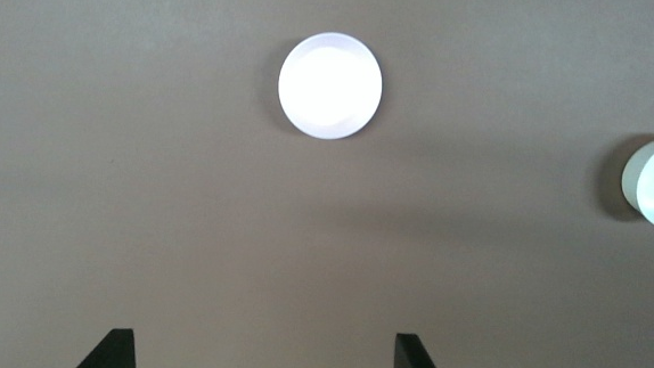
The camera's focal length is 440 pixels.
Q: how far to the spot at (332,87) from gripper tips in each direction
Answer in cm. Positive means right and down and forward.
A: 5.8, -15.7, 39.7
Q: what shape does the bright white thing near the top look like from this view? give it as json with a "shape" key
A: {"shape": "circle"}
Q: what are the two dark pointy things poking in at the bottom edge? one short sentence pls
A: they look like the tips of the gripper's fingers.
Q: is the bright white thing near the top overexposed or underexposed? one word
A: overexposed
